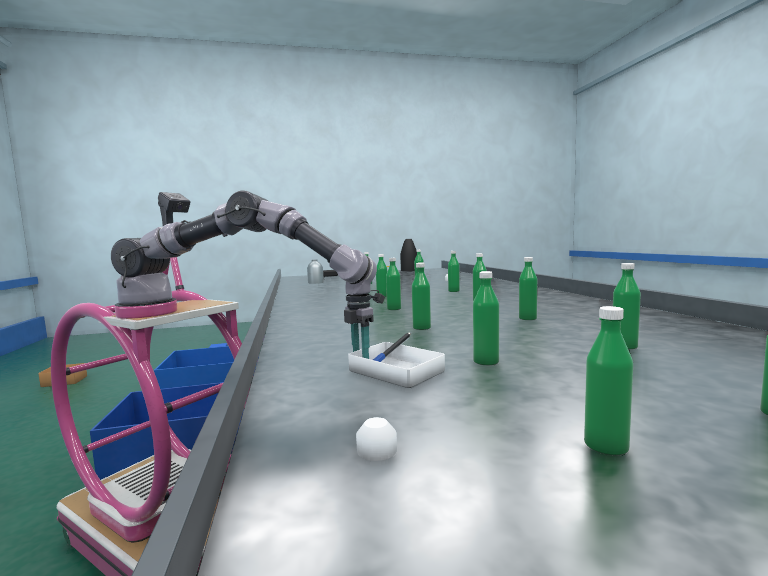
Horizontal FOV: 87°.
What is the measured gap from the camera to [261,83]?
580.0 centimetres

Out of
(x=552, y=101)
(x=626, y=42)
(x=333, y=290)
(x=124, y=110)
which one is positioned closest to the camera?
(x=333, y=290)

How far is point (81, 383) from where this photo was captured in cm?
365.4

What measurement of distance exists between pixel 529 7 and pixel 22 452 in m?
6.583

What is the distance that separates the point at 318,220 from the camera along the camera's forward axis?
6204 millimetres

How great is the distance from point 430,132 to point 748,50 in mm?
3809

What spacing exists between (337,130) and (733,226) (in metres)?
5.212

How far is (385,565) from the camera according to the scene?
457 millimetres

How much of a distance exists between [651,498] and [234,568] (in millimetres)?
547

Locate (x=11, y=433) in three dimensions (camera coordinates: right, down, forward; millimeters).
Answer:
(-2508, 980, 2713)

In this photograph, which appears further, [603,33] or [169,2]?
[603,33]

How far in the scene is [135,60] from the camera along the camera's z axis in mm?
5425

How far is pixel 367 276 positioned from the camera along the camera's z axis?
1.077 meters

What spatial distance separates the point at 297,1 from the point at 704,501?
18.891 feet

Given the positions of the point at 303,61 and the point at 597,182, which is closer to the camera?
the point at 303,61

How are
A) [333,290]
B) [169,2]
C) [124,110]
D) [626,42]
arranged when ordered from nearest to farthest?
[333,290] < [169,2] < [124,110] < [626,42]

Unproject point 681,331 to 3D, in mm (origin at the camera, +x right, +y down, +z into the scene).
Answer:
(1045, 153, 1416)

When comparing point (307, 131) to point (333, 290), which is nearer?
point (333, 290)

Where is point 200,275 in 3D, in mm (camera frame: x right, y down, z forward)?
(-2697, -184, 5923)

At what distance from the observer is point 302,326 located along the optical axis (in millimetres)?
1715

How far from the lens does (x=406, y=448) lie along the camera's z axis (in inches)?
27.77

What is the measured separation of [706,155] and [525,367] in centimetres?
543.2

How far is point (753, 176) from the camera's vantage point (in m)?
4.371
